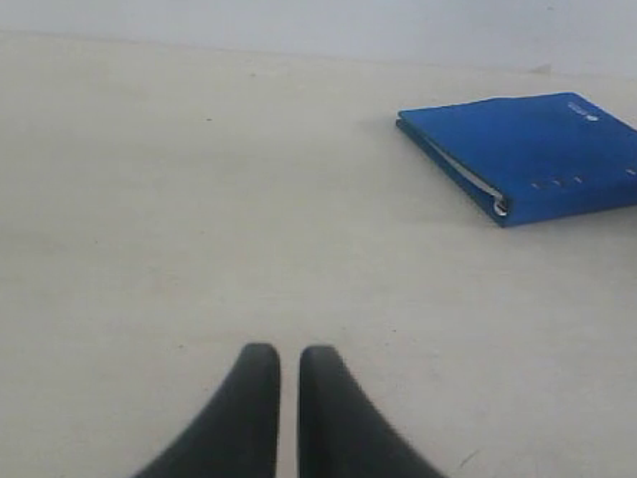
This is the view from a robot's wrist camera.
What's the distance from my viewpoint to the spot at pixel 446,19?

~67.6 cm

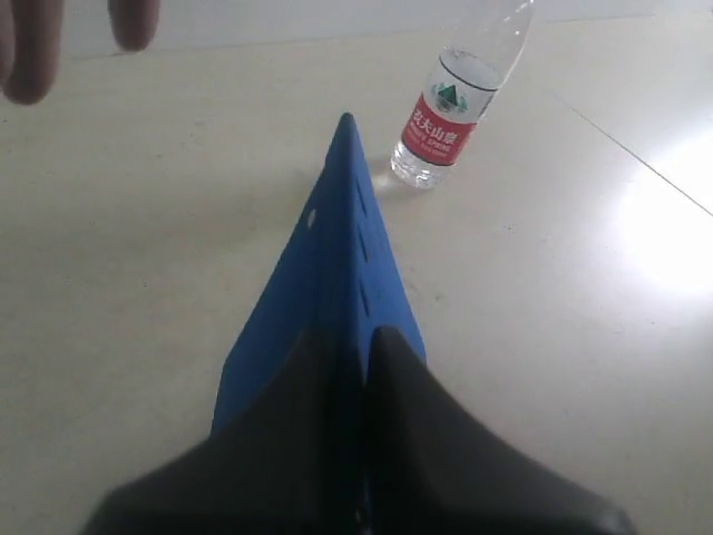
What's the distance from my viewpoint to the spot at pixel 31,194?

~43.1 cm

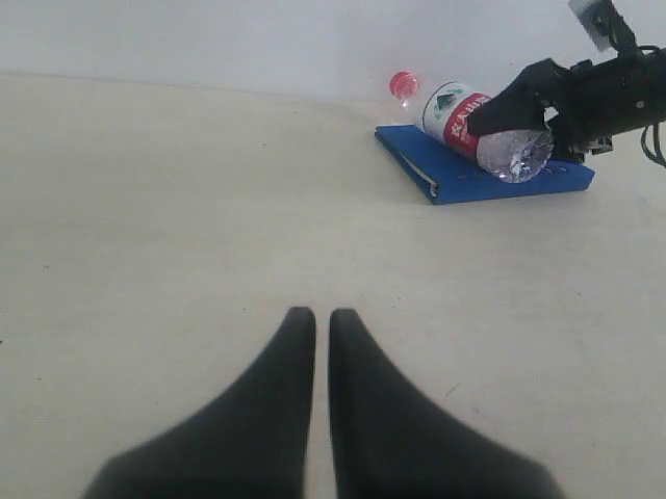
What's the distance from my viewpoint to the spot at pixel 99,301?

~33.7 cm

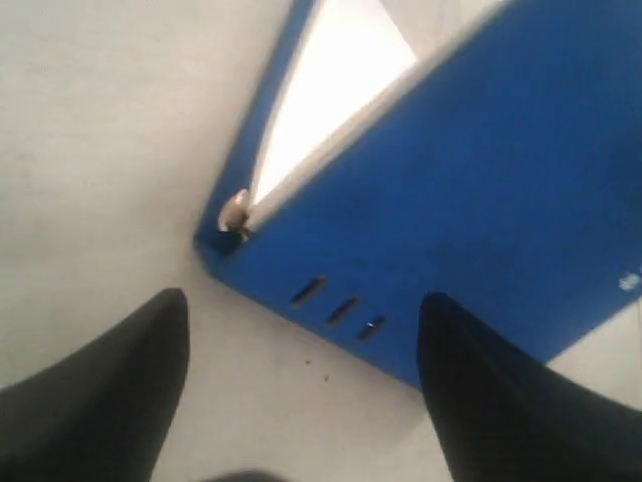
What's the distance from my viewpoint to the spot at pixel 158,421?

~9.9 cm

